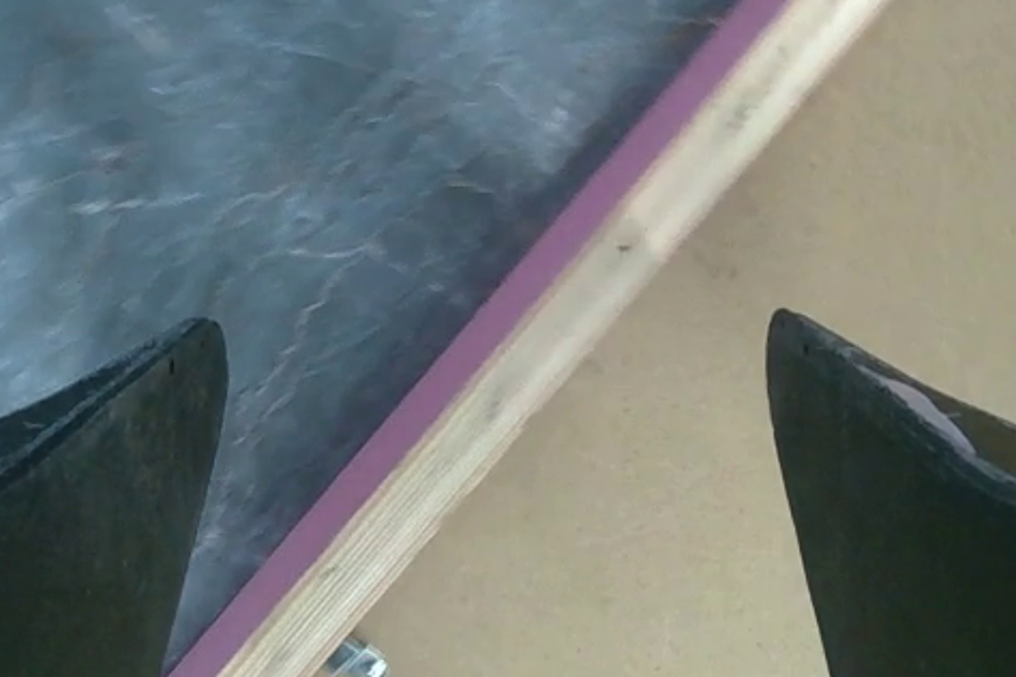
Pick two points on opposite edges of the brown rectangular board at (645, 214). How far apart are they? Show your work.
Real span: about 2.1 cm
Edges: (596, 173), (678, 242)
Span in the image = sqrt((678 - 596)^2 + (242 - 173)^2) = 107 px
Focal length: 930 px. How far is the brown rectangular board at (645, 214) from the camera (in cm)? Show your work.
Distance from the camera = focal length * real span / span in the image = 930 * 2.1 / 107 = 18.3 cm
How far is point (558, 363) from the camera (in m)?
0.181
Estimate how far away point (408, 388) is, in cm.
18.9
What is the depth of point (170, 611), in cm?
12.1
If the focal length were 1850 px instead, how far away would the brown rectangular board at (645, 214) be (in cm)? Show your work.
Distance from the camera = focal length * real span / span in the image = 1850 * 2.1 / 107 = 36.3 cm
